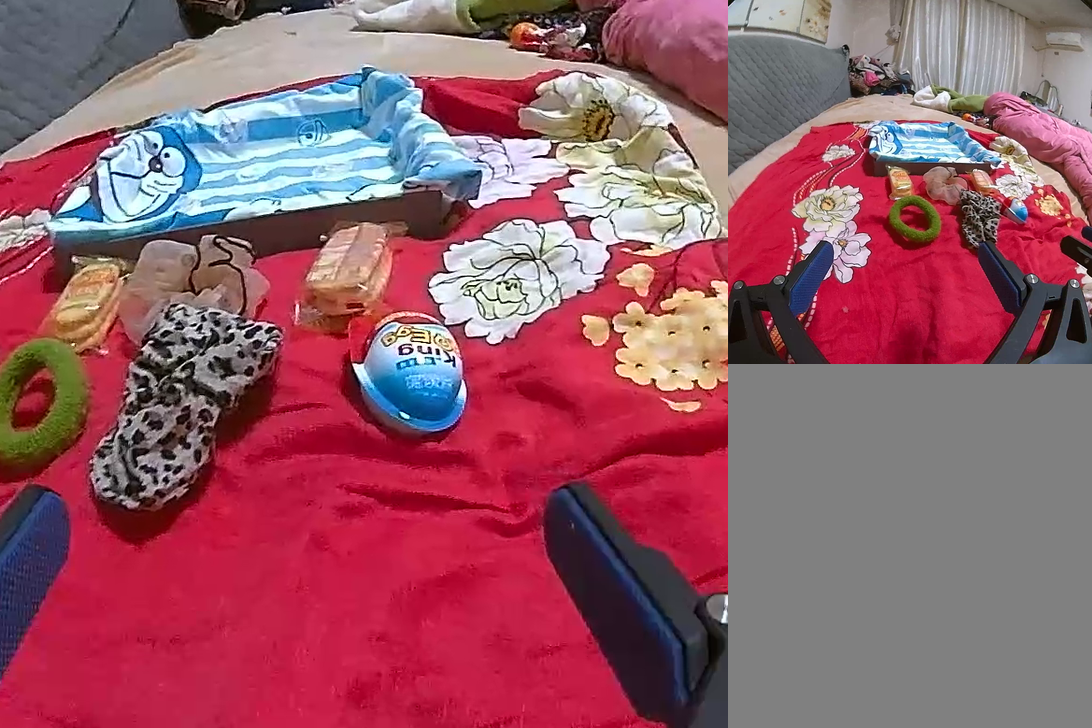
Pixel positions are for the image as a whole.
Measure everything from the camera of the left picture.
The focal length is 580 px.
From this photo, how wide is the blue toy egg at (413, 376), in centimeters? 4.7
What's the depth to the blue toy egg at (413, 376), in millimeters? 233
